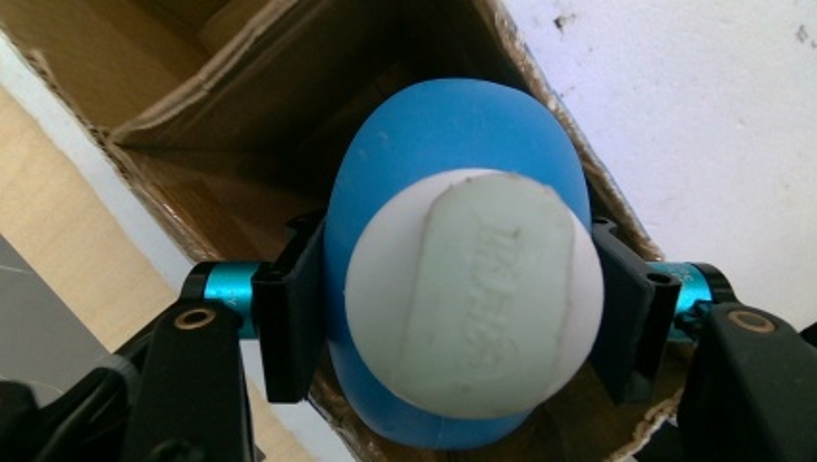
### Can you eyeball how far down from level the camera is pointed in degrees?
81

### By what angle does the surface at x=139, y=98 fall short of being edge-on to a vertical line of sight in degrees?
3

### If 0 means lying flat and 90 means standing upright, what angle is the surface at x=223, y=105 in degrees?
84

